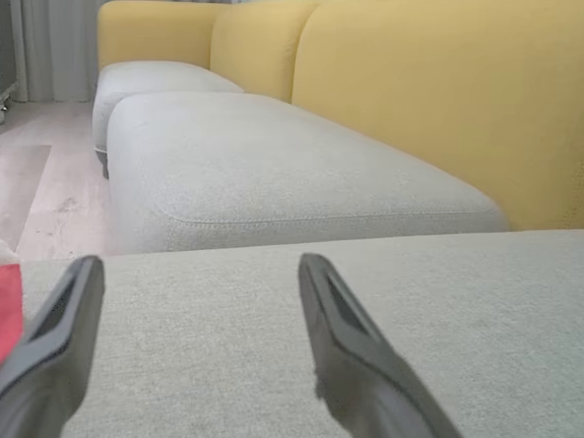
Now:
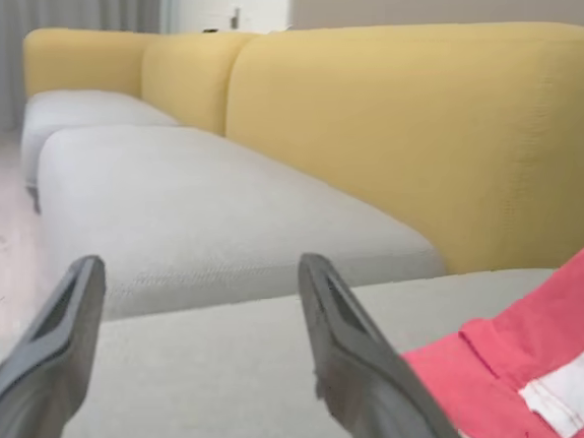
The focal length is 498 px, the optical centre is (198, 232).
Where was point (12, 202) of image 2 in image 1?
[84, 167]
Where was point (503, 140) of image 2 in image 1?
[581, 95]
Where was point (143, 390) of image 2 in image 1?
[184, 300]
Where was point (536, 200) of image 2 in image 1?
out of view
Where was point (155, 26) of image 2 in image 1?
out of view
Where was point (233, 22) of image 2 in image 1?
out of view
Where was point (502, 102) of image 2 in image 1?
[582, 54]
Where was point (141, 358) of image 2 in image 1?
[185, 276]
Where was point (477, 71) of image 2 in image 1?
[557, 22]
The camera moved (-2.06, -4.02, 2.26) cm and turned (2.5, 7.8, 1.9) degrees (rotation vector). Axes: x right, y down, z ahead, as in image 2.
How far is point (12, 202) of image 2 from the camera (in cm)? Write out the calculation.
In image 1: (84, 167)
Lens distortion: small
Corrected for the turn = (84, 167) rotated by (-2.5, -7.8, -1.9) degrees = (9, 192)
Parallax in y = 192 - 202 = -10 px
Pixels from centre = 192 - 232 = -40 px
Depth = (focal length * move down - pixels from centre * move ahead) / parallax = (498 * (-4.02) - (-40) * 2.26) / (-10) = (-2001.96 - (-90.4)) / (-10) = -1911.56 / (-10) = 191.2 cm
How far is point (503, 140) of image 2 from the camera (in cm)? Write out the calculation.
In image 1: (581, 95)
Lens distortion: too large to triangulate
Depth: about 73.6 cm
